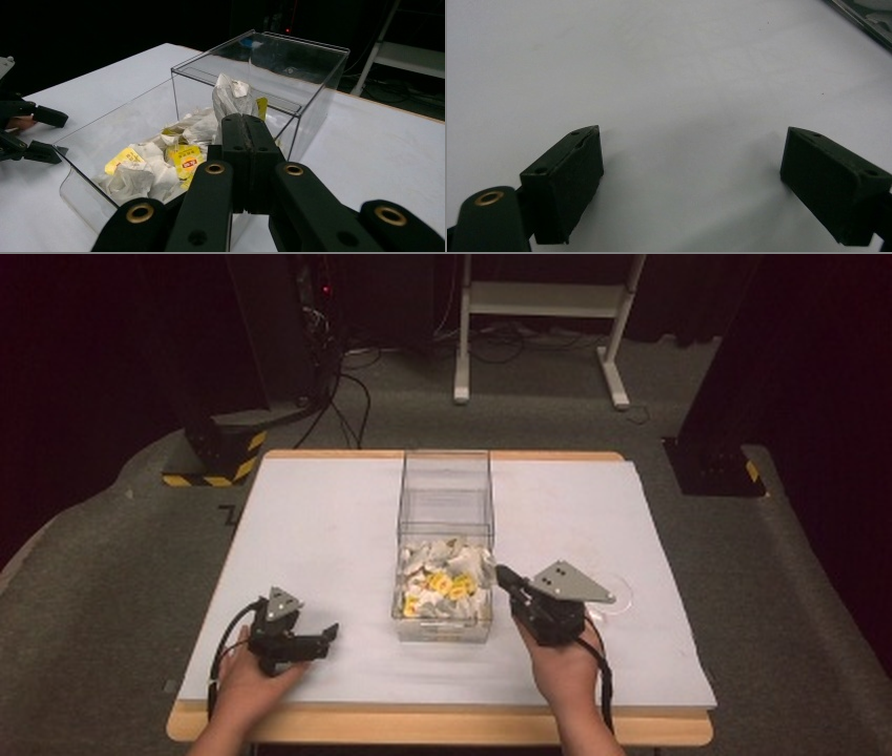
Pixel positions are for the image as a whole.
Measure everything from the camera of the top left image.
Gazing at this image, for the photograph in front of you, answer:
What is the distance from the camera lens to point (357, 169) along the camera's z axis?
0.287 m

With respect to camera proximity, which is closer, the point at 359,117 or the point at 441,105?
the point at 359,117

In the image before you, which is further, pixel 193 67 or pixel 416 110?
pixel 416 110

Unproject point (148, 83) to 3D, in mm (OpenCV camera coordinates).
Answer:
(-151, -87, 469)

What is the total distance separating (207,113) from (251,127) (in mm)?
167

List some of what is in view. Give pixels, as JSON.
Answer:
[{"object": "clear plastic box", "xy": [315, 69]}, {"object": "white packet", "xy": [231, 97]}]

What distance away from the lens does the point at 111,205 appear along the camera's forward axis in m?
0.141

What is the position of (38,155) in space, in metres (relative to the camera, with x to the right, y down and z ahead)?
(-0.216, 0.035, 0.265)

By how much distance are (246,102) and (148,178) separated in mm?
122

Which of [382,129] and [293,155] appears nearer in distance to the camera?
[293,155]

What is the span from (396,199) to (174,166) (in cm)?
24.9

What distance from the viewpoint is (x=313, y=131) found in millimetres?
301

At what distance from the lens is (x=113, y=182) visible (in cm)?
19.7

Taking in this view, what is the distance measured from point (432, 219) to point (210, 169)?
288mm

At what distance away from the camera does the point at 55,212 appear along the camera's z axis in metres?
0.240

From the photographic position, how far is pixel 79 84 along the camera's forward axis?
462 mm

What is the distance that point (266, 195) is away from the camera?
0.269ft

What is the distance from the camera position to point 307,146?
0.301 m
